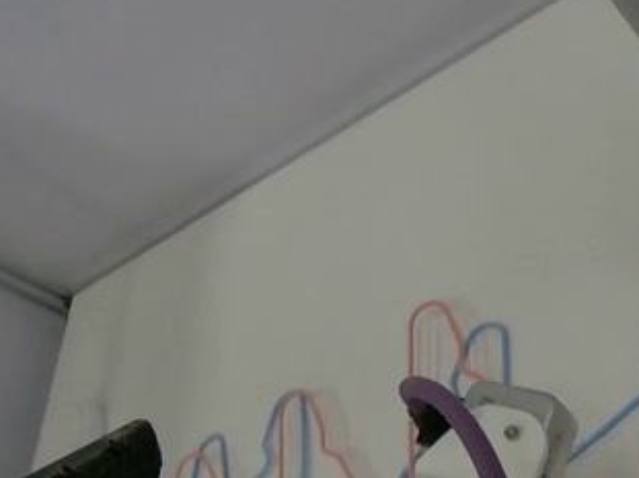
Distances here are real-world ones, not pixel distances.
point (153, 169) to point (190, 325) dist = 8.1 inches.
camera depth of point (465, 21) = 31.7 inches.
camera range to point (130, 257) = 43.1 inches.
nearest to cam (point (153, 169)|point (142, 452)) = Point (142, 452).
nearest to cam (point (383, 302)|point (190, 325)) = Point (383, 302).
